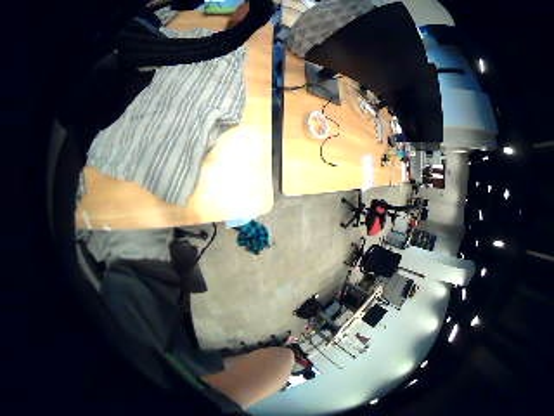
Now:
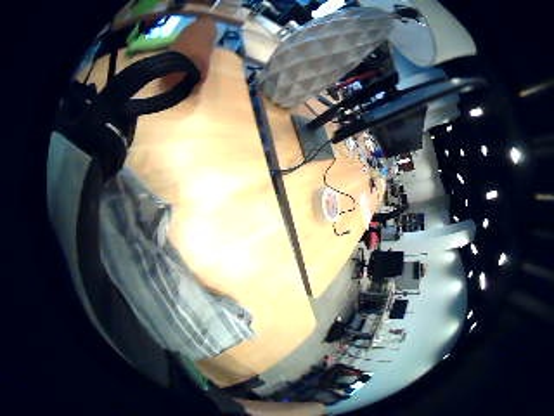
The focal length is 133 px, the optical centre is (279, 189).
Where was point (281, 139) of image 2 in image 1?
[291, 73]
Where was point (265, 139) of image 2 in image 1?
[276, 73]
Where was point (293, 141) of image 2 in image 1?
[301, 76]
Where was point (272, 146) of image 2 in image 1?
[280, 77]
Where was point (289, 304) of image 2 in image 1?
[254, 181]
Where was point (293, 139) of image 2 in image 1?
[301, 75]
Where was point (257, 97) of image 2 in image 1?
[278, 46]
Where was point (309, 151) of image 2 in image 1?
[313, 89]
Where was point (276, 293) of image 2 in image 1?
[245, 165]
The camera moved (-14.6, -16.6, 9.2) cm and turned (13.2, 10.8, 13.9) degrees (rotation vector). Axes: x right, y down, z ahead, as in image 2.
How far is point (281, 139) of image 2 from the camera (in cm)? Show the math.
Match in image 1: (291, 73)
Lens distortion: too large to triangulate
Estimated depth ≈ 39.4 cm
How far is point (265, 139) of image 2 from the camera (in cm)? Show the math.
Match in image 1: (276, 73)
Lens distortion: too large to triangulate
Estimated depth ≈ 37.8 cm
